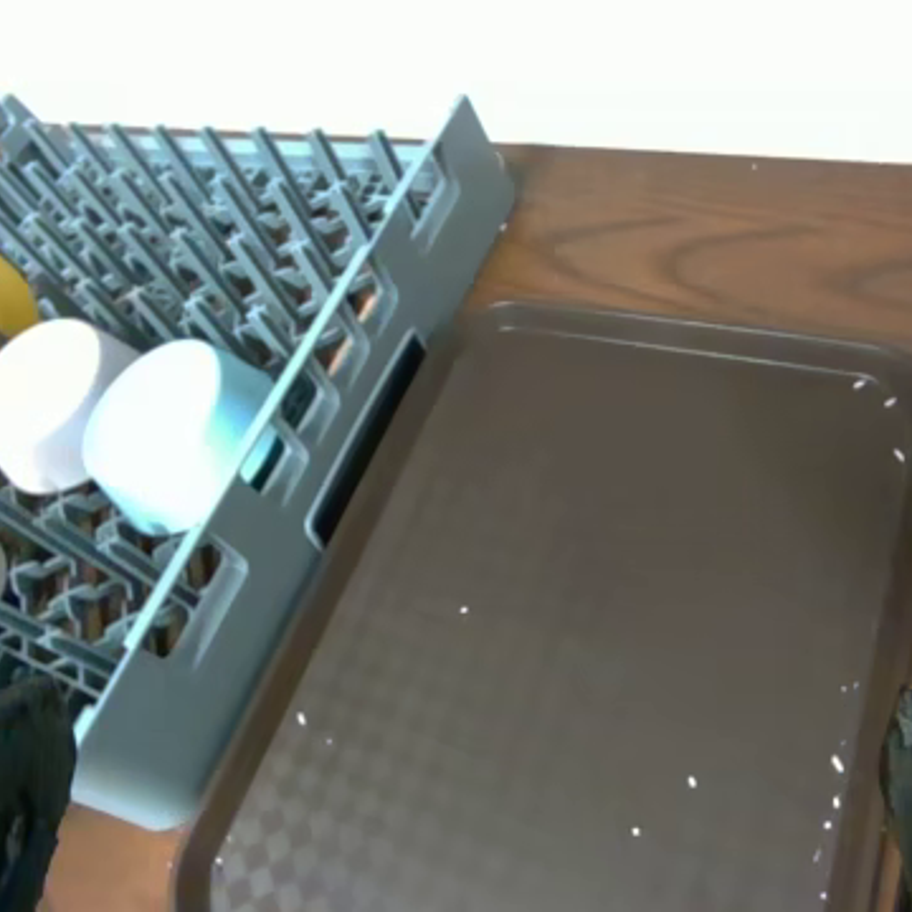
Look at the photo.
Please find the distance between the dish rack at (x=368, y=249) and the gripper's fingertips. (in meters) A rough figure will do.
0.41 m
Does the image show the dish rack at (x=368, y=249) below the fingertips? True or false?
False
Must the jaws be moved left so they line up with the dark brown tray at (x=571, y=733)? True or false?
False
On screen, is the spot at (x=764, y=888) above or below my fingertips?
Below
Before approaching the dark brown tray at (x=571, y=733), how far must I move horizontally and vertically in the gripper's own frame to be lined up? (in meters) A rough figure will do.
Right by 0.05 m; down by 0.21 m
